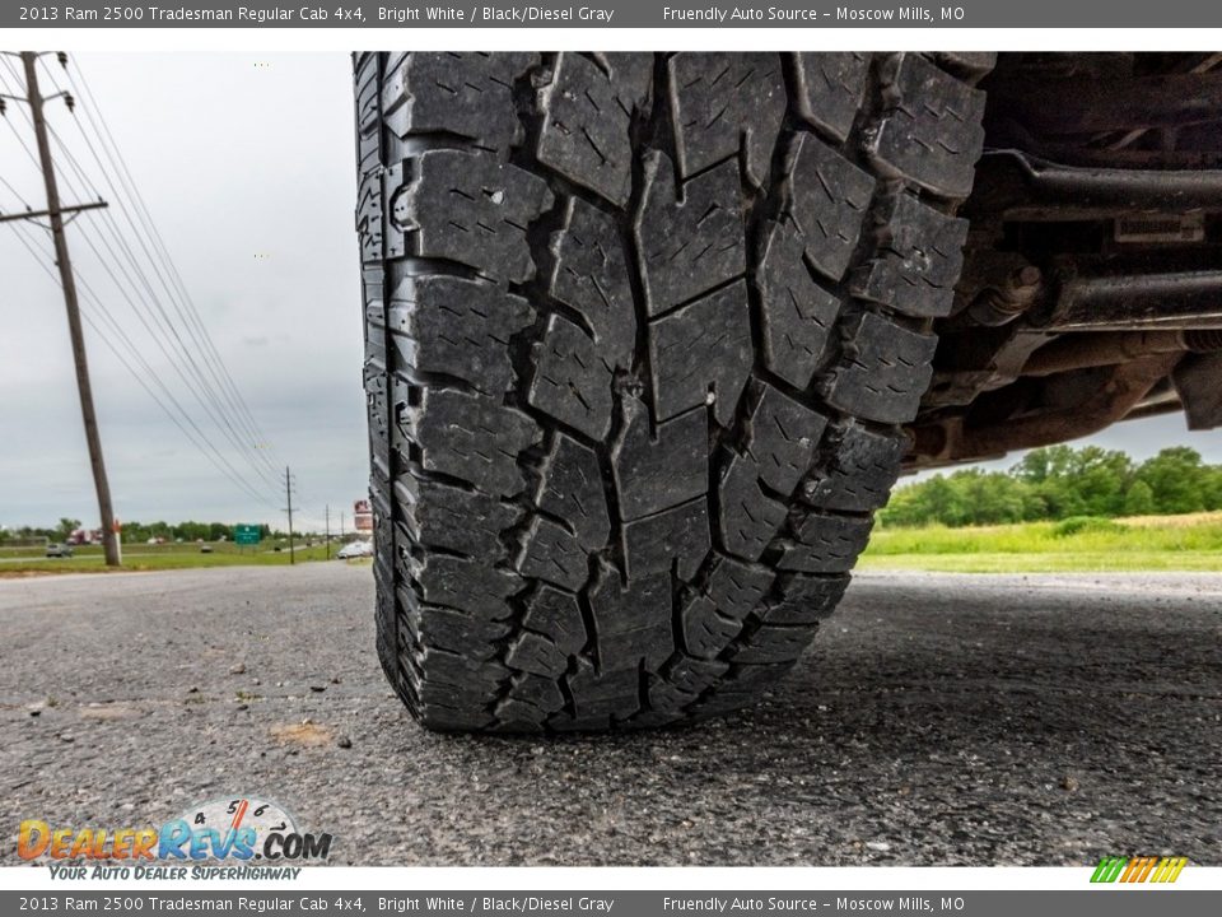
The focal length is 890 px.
(1) please estimate depth for the tire
(a) 0.781 m
(b) 0.394 m
Solution: b
(2) does the spot at 873,284 sit further than 0.88 m away from the lens
(a) Yes
(b) No
Solution: b
(3) Along the viewing direction, how far away is the spot at 744,456?
(a) 0.743 m
(b) 1.317 m
(c) 0.419 m
(d) 2.336 m
Solution: c
(4) How far from the spot at 873,284 is the tire @ 640,359?
(a) 0.252 m
(b) 0.116 m
Solution: b
(5) depth from camera for the spot at 643,94
(a) 0.231 m
(b) 0.373 m
Solution: b
(6) For this image, determine the depth of the spot at 567,507.
(a) 0.408 m
(b) 0.216 m
Solution: a
(7) What's the length of the vector from the spot at 744,456 to the spot at 643,94?
(a) 0.349 m
(b) 0.166 m
(c) 0.079 m
(d) 0.038 m
Solution: b
